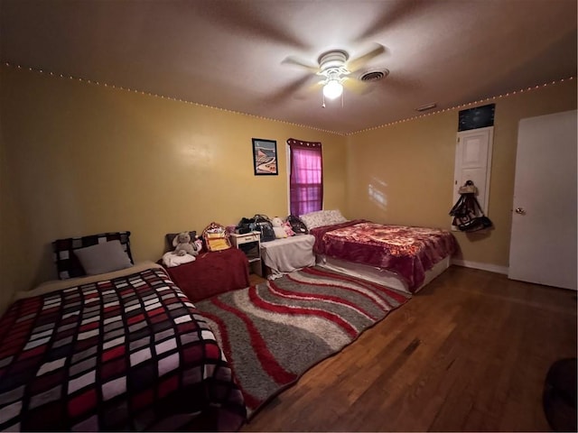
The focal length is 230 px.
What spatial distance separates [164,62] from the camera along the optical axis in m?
1.92

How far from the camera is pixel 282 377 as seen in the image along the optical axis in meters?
1.44

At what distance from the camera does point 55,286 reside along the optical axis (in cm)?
183

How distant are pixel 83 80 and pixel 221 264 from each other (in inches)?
86.9

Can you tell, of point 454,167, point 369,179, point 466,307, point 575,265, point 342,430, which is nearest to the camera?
point 575,265

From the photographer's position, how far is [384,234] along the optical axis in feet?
10.3

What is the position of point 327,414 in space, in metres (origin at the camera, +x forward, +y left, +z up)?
(1.21, -0.20, -1.03)

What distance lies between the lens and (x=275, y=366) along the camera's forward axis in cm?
153

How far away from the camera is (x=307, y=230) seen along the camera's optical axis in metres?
3.60

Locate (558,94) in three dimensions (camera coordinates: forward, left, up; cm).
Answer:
(217, -253, 115)

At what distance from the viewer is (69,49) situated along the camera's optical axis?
1.72 metres

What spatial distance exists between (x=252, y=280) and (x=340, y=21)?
2706mm

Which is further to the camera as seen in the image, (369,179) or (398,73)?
(369,179)

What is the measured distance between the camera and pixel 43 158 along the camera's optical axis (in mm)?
2057

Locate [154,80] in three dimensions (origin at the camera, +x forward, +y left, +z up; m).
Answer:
(2.23, 1.29, 1.31)

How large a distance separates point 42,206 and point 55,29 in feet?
4.67

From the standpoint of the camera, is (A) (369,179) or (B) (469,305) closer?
(B) (469,305)

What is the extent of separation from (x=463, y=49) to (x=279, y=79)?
1514 millimetres

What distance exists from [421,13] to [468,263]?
3.11 meters

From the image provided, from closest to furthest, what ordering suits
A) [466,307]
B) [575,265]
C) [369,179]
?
[575,265]
[466,307]
[369,179]

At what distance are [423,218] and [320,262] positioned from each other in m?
1.78

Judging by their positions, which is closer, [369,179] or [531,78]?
[531,78]

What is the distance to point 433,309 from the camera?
2.15 metres
